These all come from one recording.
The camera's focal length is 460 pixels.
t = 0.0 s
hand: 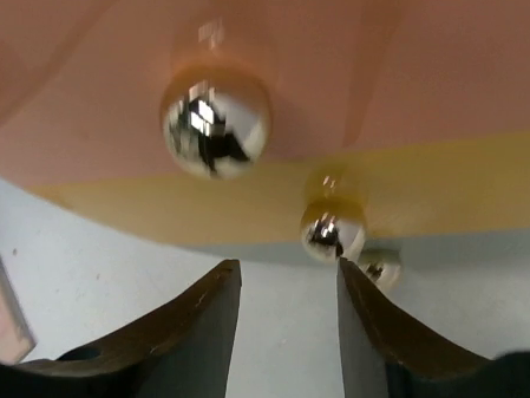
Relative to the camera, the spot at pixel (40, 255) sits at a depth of 40.9 cm.
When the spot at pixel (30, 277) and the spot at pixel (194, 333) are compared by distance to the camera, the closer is the spot at pixel (194, 333).
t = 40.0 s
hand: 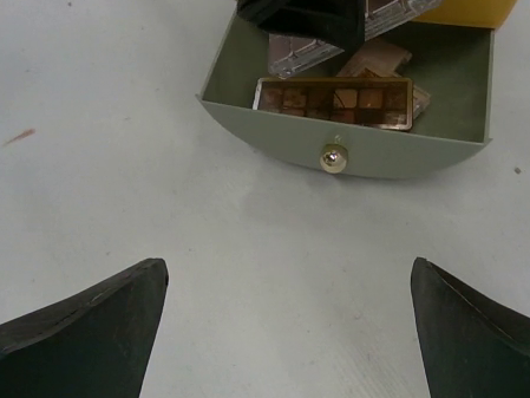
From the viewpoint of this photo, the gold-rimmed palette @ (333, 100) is 37.9 cm away.
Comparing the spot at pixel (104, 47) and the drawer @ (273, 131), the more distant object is the spot at pixel (104, 47).
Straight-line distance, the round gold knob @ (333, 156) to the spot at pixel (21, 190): 29.9 cm.
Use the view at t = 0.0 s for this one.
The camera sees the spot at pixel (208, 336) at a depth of 10.2 cm.
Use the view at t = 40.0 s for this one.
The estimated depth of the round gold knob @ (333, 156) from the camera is 35.8 cm.
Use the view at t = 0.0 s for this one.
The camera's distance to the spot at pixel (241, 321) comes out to 30.3 cm.
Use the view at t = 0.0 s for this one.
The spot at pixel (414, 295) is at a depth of 25.8 cm.
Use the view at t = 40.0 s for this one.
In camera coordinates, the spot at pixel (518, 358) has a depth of 7.2 cm.
